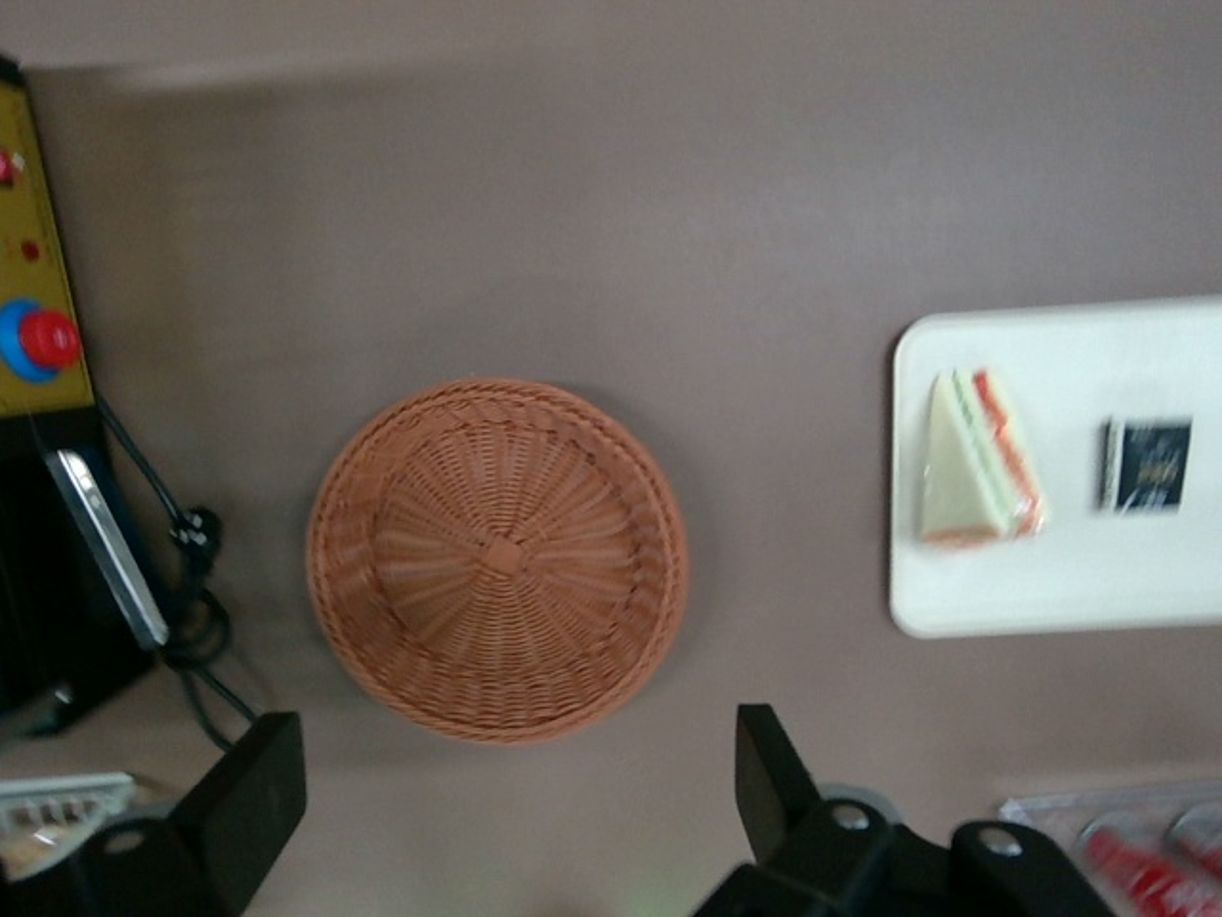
[request] If the sandwich were pushed a little toward the left edge of the frame, would it get farther from the centre?
[reply] no
[request] Held at the same distance in front of a wrist camera, which would block less of the view, the basket @ [499, 549] or the sandwich?
[reply] the sandwich
